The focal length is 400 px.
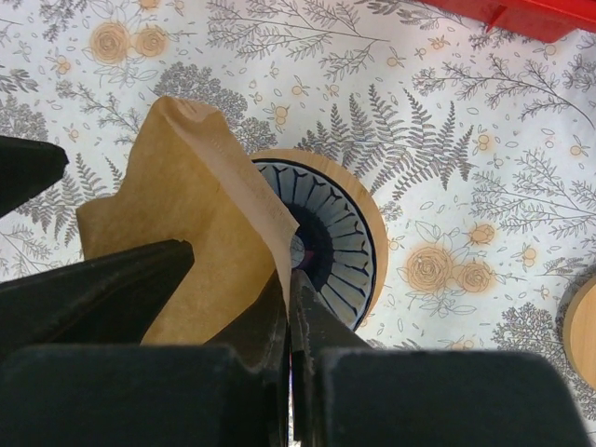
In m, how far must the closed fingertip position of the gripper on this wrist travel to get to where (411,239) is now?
0.24

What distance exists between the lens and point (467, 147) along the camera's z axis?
35.8 cm

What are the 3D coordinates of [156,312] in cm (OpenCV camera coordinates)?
(-4.0, 2.5, 11.4)

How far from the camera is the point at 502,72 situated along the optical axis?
1.159ft

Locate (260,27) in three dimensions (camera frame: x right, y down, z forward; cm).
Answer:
(-3.5, -17.9, 36.8)

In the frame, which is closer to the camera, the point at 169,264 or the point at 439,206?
the point at 169,264

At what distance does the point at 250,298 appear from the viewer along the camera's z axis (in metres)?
0.13

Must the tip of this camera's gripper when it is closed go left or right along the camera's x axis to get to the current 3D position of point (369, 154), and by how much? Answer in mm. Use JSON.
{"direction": "right", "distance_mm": 67}

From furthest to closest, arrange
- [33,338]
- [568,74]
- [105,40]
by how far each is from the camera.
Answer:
[105,40] → [568,74] → [33,338]

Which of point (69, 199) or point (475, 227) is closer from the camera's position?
point (475, 227)

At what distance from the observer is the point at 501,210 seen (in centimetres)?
35.8

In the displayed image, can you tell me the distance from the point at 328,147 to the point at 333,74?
66 millimetres

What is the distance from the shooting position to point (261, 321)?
0.299ft

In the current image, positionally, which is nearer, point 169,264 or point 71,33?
point 169,264

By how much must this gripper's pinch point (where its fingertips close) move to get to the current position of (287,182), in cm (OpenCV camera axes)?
(-0.2, -3.9, 3.9)

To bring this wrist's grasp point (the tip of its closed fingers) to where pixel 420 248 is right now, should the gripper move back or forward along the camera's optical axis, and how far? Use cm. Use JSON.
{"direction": "forward", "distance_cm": 21.6}

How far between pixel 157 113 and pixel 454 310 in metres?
0.33

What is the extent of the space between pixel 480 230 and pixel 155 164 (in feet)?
1.06

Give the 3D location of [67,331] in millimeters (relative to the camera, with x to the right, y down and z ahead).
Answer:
(-44, 21, 75)

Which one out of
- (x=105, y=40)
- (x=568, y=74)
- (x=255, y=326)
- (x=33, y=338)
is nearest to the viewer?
(x=33, y=338)

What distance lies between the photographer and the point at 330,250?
22.4 cm

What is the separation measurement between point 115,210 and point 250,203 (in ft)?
0.12

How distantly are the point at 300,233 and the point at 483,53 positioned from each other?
0.26 meters

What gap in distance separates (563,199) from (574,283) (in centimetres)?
7.5

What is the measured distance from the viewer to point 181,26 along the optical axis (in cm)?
37.4

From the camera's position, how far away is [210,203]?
0.12 m

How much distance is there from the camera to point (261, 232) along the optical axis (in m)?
0.12
